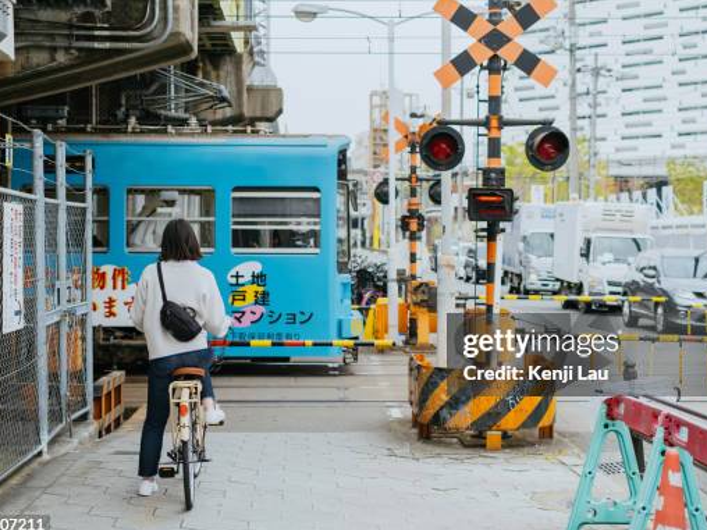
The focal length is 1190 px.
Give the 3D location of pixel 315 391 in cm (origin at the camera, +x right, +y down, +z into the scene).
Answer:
(-47, 155, 1455)

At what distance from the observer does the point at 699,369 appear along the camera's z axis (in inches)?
668

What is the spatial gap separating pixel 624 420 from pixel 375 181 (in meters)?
33.8

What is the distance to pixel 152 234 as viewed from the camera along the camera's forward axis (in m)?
15.7

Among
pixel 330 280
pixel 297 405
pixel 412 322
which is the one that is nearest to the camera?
pixel 297 405

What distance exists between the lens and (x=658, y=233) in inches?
2028

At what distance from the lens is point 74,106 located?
19.7 m

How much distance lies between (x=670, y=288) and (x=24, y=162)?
41.4 feet

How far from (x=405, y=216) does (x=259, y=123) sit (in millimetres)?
9334

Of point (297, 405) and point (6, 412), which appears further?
point (297, 405)

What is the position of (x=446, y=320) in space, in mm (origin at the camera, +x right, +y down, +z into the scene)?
(916, 551, 11756)

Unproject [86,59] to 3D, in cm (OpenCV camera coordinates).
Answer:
(-295, -228, 1321)

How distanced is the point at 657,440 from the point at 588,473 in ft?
2.95

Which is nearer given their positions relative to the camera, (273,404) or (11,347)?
(11,347)

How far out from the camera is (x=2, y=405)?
368 inches

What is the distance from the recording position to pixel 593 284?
29.4 meters

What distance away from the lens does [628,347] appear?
19.1 meters

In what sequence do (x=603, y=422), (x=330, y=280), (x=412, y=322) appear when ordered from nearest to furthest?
(x=603, y=422), (x=330, y=280), (x=412, y=322)

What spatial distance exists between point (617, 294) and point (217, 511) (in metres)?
22.7

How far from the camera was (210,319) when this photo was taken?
302 inches

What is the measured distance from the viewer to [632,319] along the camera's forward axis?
2461 cm

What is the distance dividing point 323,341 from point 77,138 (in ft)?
13.9

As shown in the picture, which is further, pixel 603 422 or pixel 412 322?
pixel 412 322
